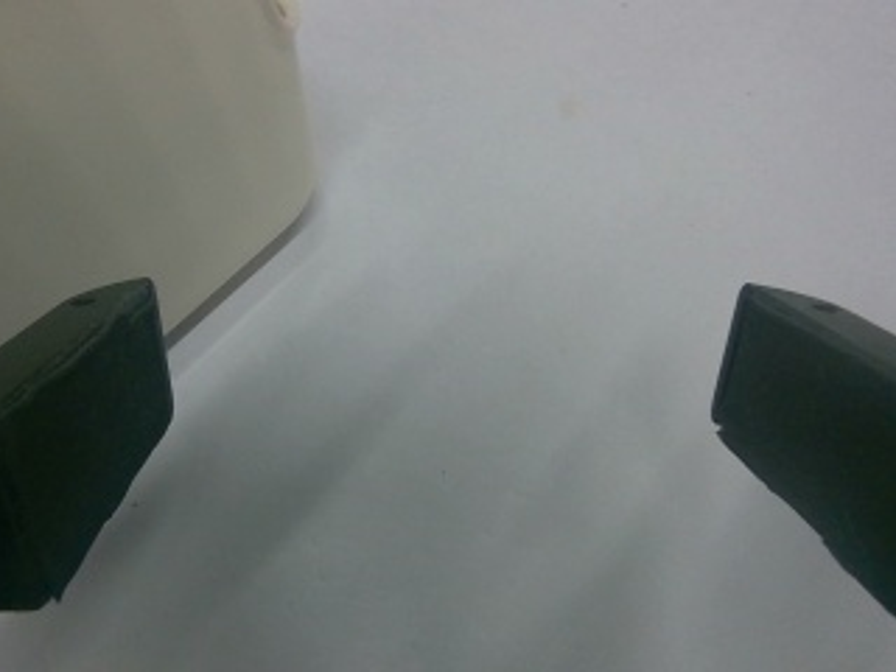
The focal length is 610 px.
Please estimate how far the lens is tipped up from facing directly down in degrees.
33
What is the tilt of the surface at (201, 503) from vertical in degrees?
90
